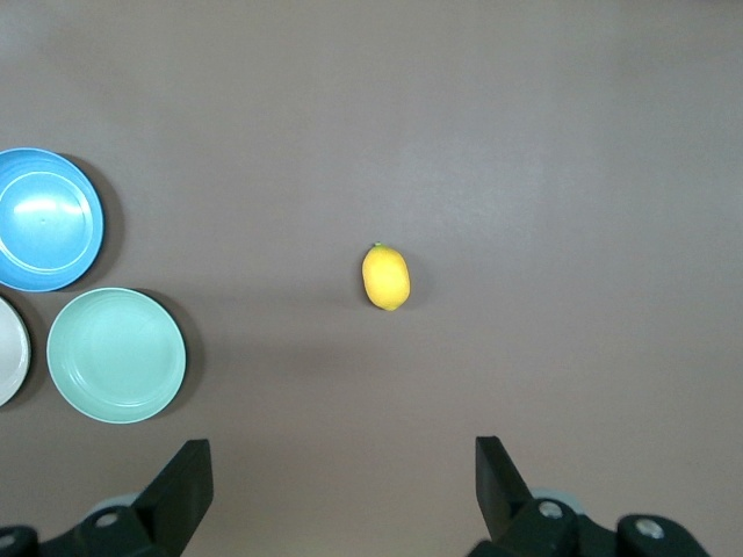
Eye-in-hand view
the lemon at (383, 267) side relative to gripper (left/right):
right
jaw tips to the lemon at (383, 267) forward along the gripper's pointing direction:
422 millimetres
